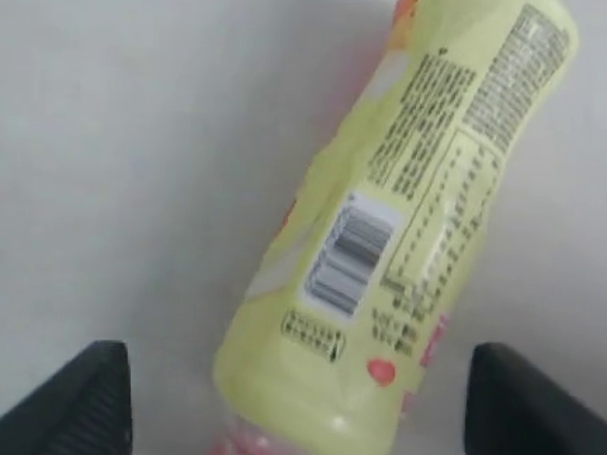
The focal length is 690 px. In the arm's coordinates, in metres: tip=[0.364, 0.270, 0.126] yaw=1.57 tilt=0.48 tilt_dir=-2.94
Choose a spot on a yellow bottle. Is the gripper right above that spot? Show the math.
Yellow bottle: at (337, 325)
Spot straight below the gripper: (326, 347)
Offset right in the image ≈ 0.003 m
Offset up in the image ≈ 0.007 m
Image right, in the arm's axes = (cos(yaw), sin(yaw)) = (cos(1.57), sin(1.57)) = (0.001, 1.000)
Image up, in the arm's axes = (-sin(yaw), cos(yaw)) = (-1.000, 0.001)
Move = offset right × image right + offset up × image up = 0.003 × (0.001, 1.000) + 0.007 × (-1.000, 0.001) = (-0.007, 0.003) m
New position = tip + move = (0.364, 0.270) + (-0.007, 0.003) = (0.357, 0.273) m
Length of the move = √((-0.007)² + 0.003²) = 0.008 m
Lined up (within 0.02 m)? 0.008 < 0.02, so yes
